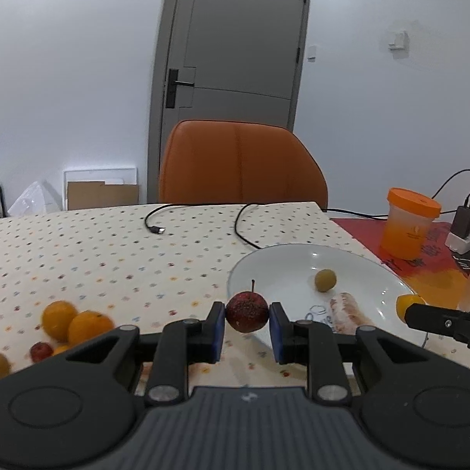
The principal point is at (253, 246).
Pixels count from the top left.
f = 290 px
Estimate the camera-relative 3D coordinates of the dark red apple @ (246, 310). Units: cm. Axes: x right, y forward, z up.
(-0.1, 14.6, -3.6)
